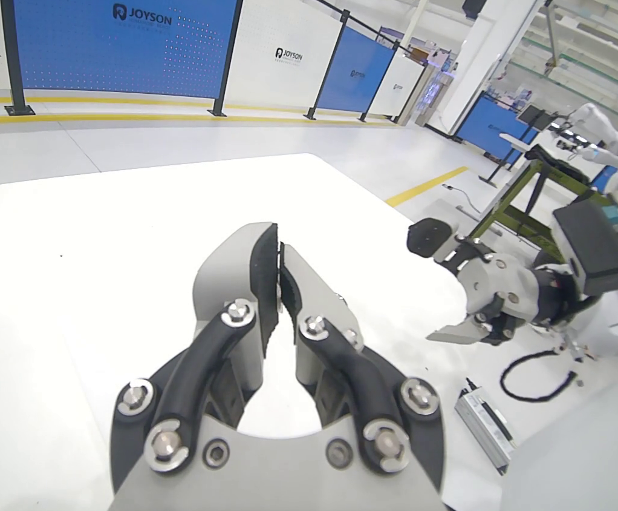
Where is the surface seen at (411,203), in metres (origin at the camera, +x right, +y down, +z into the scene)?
(0.947, -0.479, 2.727)

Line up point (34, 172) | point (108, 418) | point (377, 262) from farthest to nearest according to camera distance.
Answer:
point (34, 172), point (377, 262), point (108, 418)

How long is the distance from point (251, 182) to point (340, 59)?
3.616 m

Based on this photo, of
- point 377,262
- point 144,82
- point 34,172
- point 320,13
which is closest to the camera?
point 377,262

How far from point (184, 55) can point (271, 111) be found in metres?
1.255

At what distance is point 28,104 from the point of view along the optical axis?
4.954ft

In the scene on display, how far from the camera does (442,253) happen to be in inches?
13.74

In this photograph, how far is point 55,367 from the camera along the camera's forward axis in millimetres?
227

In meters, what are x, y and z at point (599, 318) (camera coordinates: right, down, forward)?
(0.287, 0.062, 0.286)

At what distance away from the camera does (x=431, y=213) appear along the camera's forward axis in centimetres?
274.0

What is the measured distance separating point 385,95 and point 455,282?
4848 mm

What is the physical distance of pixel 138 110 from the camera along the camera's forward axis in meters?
1.974

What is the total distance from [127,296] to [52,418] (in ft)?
0.425

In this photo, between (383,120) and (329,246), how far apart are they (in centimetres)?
531.1

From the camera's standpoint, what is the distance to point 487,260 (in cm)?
30.9

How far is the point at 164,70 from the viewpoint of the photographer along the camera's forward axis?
199.1 centimetres

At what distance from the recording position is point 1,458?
0.563 ft

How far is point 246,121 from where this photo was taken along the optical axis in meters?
2.591

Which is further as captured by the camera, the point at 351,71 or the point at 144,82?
the point at 351,71

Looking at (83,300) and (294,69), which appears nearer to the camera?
(83,300)

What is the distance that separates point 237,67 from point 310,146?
0.945 m

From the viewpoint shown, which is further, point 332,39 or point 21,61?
point 332,39

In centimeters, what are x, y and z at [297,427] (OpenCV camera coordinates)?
(-1.1, 16.4, 27.6)
